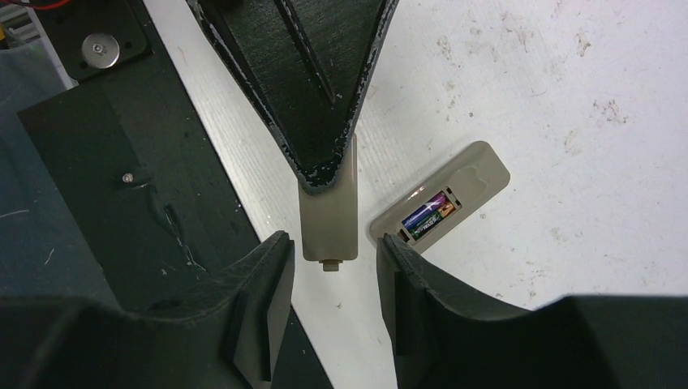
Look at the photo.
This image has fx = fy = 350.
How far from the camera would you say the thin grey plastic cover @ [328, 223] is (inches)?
5.7
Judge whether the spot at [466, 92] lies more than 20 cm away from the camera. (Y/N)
Y
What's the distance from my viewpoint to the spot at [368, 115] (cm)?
31.6
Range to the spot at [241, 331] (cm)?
7.3
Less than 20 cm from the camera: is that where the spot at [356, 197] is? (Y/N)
Y
